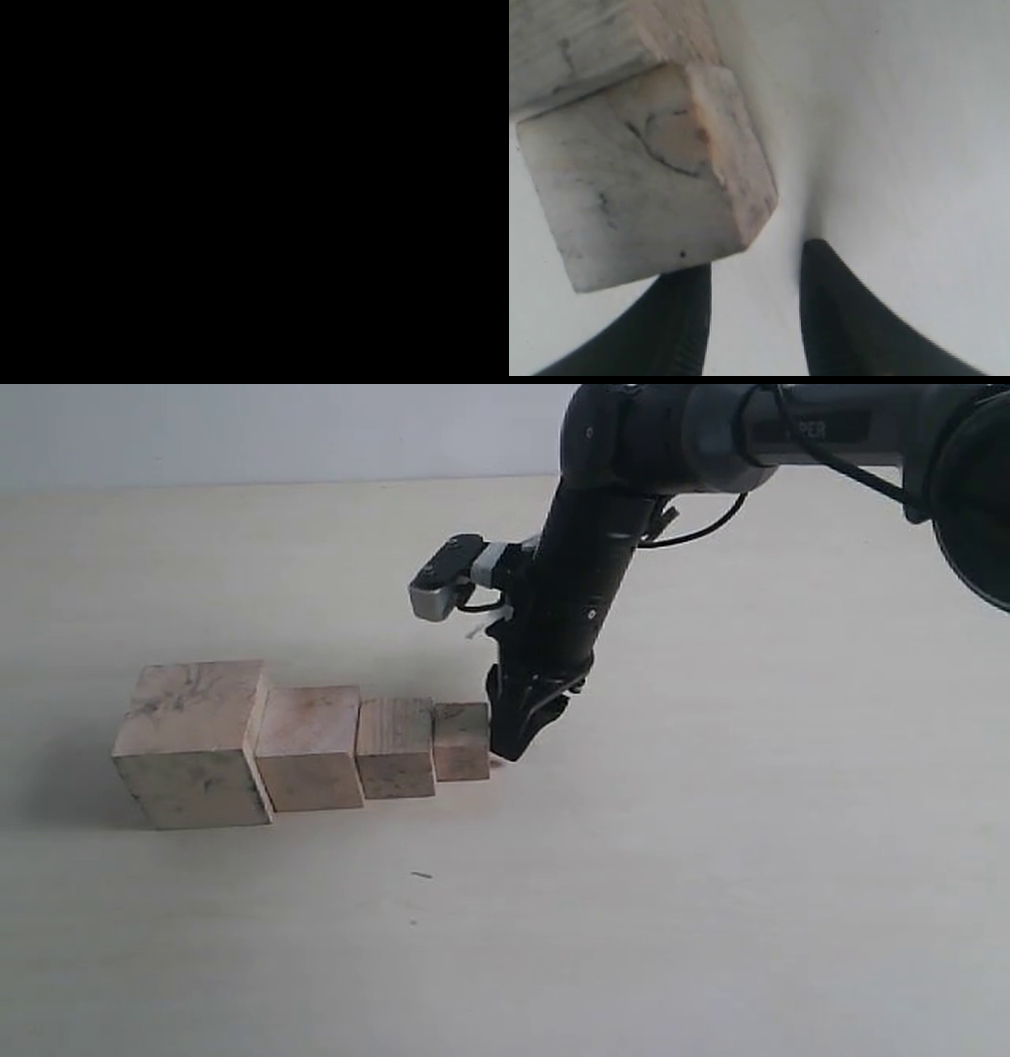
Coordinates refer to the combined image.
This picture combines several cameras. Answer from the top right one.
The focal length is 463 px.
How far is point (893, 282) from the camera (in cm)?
12.1
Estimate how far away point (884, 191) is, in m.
0.120
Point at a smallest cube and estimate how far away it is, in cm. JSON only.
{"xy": [647, 192], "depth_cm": 8.6}
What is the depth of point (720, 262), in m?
0.132
